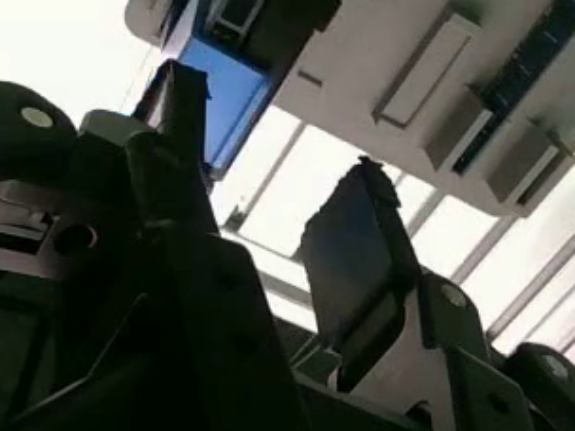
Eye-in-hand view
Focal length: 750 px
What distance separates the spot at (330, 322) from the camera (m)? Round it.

~0.14 metres

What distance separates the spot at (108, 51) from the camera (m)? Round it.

~0.33 metres

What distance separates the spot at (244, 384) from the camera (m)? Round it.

~0.07 metres

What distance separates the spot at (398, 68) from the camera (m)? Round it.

~0.33 metres

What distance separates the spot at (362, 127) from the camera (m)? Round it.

~0.35 metres

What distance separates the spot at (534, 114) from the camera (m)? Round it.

~0.35 metres

